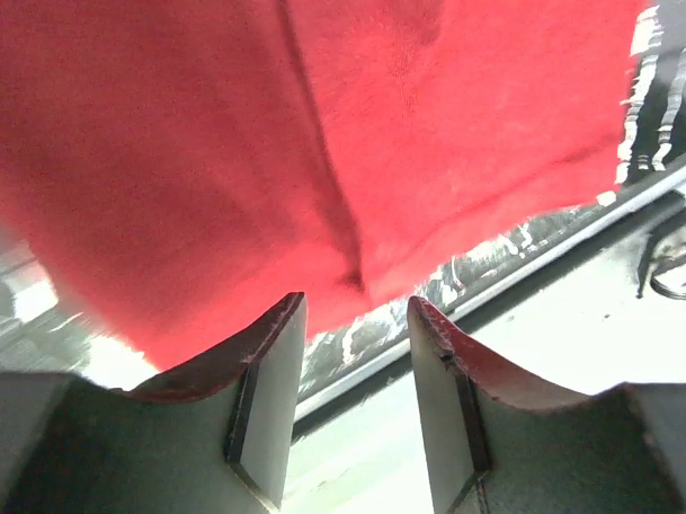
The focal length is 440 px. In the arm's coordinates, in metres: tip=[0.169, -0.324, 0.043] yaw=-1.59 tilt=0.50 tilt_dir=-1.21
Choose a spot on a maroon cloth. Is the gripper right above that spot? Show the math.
Maroon cloth: at (226, 141)
Spot straight below the gripper: (322, 253)
Gap right in the image ≈ -0.027 m
Gap up in the image ≈ 0.052 m
Image right, in the arm's axes = (cos(yaw), sin(yaw)) = (cos(-1.59), sin(-1.59)) = (-0.019, -1.000)
Image up, in the arm's axes = (-sin(yaw), cos(yaw)) = (1.000, -0.019)
Move = gap right × image right + gap up × image up = -0.027 × (-0.019, -1.000) + 0.052 × (1.000, -0.019) = (0.053, 0.026) m
Target = tip + move = (0.169, -0.324) + (0.053, 0.026) = (0.222, -0.298) m
Distance to move = √(0.053² + 0.026²) = 0.059 m
Lined up (within 0.02 m)? 0.059 ≥ 0.02, so no
